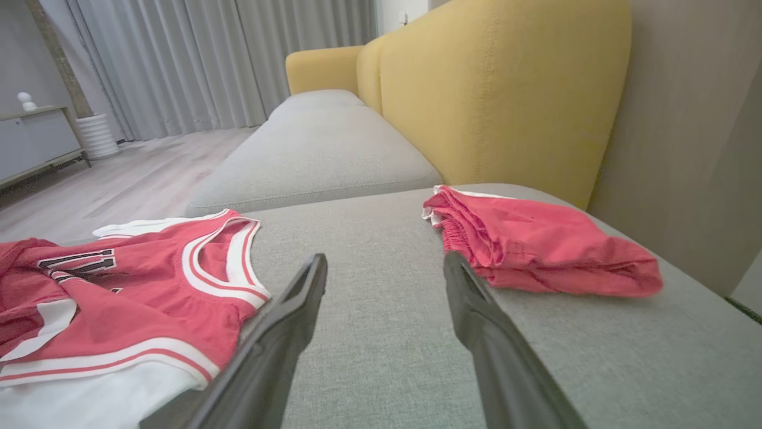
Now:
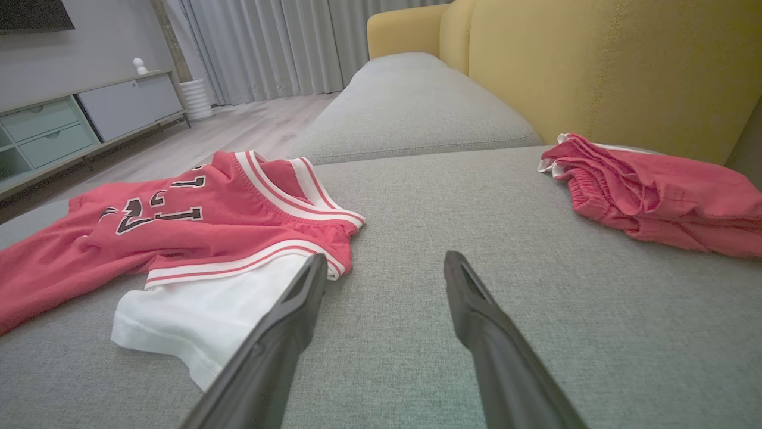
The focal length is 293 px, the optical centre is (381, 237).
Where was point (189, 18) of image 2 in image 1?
[89, 50]
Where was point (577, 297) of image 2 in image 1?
[438, 357]
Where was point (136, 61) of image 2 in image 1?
[21, 95]
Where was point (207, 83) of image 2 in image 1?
[111, 118]
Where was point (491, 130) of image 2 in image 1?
[394, 171]
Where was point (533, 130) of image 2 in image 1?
[433, 169]
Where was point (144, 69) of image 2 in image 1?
[33, 104]
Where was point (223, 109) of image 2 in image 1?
[131, 145]
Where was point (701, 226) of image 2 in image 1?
[547, 271]
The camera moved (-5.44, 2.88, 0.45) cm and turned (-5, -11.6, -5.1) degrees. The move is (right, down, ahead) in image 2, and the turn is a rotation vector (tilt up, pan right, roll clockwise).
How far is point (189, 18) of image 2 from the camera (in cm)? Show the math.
Match in image 1: (89, 50)
Lens distortion: too large to triangulate
Depth ≈ 304.8 cm
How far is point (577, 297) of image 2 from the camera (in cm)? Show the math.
Match in image 1: (438, 357)
Lens distortion: small
Without the rotation = (438, 357) rotated by (5, 11.6, 5.1) degrees = (490, 341)
Disparity in x = 490 − 577 = -87 px
Pixels from centre = 490 − 381 = 109 px
Depth = (focal length × move right − pixels from centre × move ahead) / disparity = (293 × (-5.44) − 109 × 0.45) / (-87) = (-1593.92 − 49.05) / (-87) = -1642.97 / (-87) = 18.9 cm
